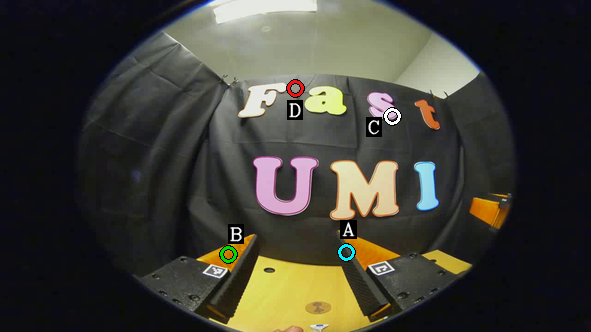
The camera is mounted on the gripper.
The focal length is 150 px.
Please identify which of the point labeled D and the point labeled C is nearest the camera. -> point labeled C
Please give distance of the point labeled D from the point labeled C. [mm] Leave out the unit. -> 690
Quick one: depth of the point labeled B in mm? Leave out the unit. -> 96
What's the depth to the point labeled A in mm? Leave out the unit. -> 101
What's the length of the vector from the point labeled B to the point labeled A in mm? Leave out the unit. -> 101
